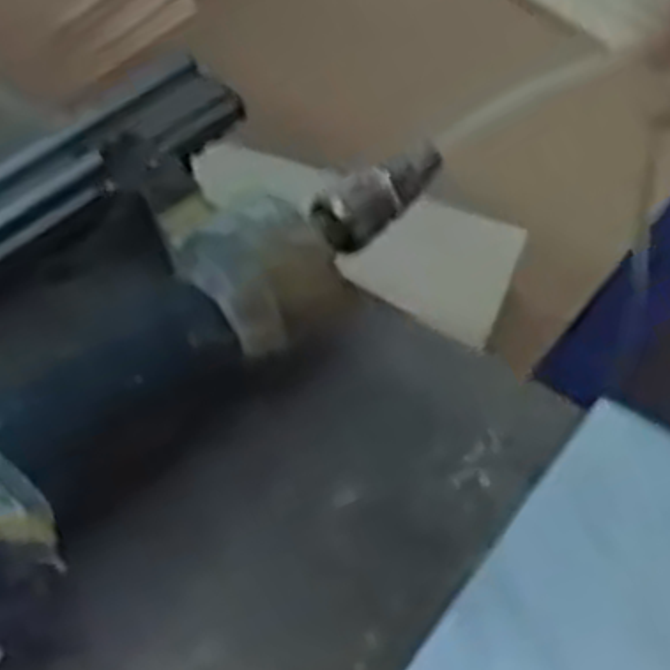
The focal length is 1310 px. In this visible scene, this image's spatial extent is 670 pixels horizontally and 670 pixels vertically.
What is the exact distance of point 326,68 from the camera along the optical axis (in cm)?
105.9

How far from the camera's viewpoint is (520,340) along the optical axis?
76.9 cm

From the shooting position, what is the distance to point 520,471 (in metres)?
0.426

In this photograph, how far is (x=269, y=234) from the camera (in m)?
0.416

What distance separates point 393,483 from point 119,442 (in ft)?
0.292

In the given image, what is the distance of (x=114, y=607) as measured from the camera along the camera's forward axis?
0.387m

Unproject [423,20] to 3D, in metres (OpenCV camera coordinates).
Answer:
(0.069, -0.250, 1.097)

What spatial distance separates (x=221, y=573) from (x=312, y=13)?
721mm

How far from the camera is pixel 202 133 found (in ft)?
1.599

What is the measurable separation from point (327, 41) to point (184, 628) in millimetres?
740

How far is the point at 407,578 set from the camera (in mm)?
403

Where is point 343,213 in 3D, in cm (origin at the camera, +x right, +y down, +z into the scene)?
(0.3, -4.0, 44.8)

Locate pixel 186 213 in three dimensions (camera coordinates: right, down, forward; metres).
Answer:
(-0.050, -0.041, 0.448)

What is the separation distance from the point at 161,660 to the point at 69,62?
586 mm

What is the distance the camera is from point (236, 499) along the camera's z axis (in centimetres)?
40.8

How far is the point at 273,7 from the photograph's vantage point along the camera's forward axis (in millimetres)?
1016

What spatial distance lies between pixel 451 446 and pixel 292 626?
8.2cm
